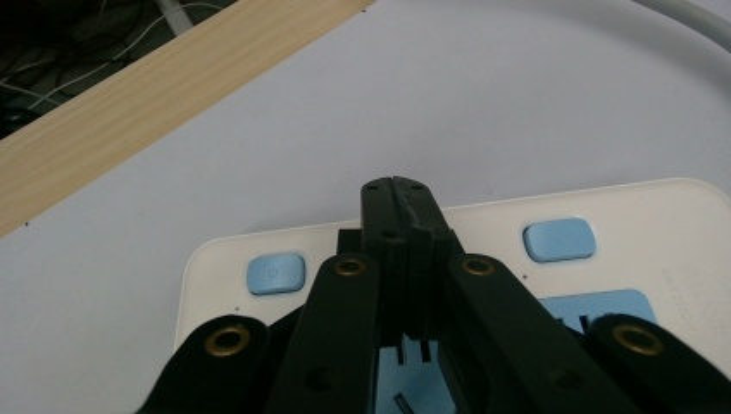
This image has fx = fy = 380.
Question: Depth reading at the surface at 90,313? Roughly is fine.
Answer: Roughly 15 centimetres.

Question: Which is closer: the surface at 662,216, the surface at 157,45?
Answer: It looks like the surface at 662,216 is nearer.

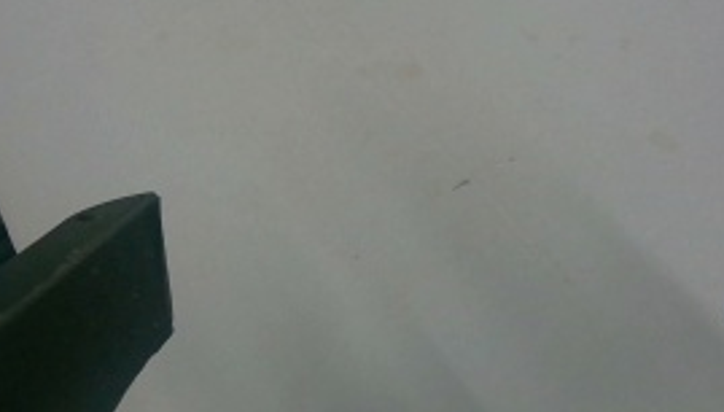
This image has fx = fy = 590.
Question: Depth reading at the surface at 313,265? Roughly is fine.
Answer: Roughly 17 centimetres.

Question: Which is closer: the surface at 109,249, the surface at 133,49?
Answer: It looks like the surface at 109,249 is nearer.

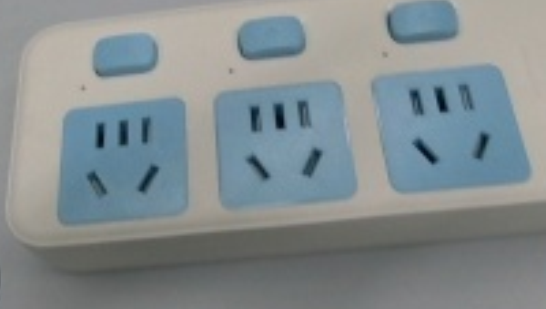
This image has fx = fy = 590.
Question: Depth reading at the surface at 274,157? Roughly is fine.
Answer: Roughly 15 centimetres.

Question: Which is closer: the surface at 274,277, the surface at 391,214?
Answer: It looks like the surface at 391,214 is nearer.

